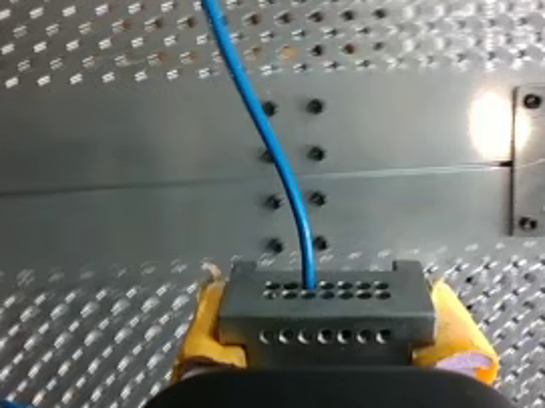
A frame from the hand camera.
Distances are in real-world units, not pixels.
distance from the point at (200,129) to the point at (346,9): 12.0 centimetres
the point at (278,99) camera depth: 39.1 centimetres
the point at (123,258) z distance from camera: 41.0 centimetres
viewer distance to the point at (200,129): 39.6 centimetres
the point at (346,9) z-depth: 38.2 centimetres
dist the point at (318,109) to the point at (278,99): 2.7 centimetres
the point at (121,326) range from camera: 41.8 centimetres
